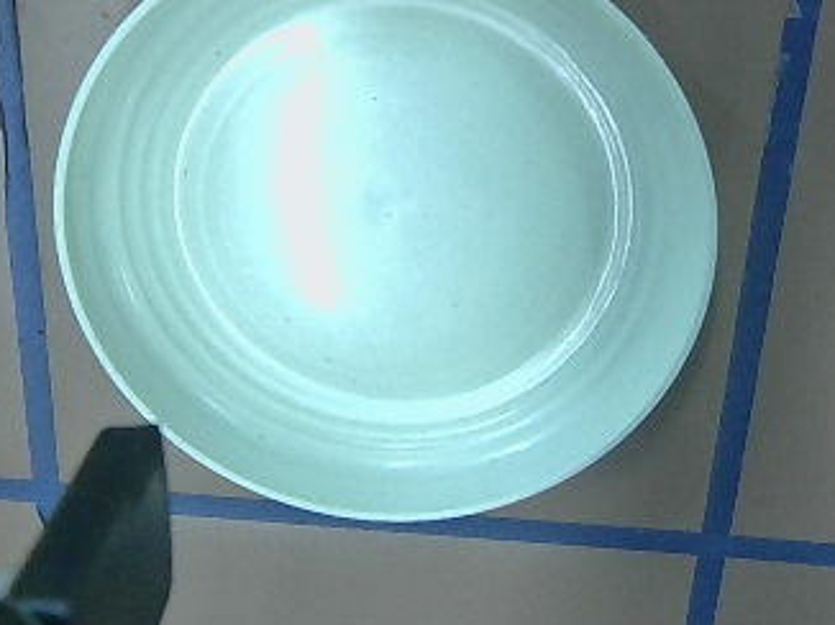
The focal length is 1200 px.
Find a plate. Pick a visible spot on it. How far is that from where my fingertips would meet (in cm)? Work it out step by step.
Where the fingertips would meet: pixel (523, 451), depth: about 15.9 cm
Plate: pixel (385, 178), depth: about 36.7 cm
Ahead = object depth - fingertip depth = 36.7 - 15.9 = 20.8 cm
Right of the fingertips: about -2.7 cm
Down from the fingertips: about -3.3 cm
Total distance = sqrt(ahead^2 + right^2 + down^2) = sqrt(20.8^2 + (-2.7)^2 + (-3.3)^2) = 21.2 cm
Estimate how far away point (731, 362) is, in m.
0.392
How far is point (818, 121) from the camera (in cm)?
35.9
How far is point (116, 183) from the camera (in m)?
0.365
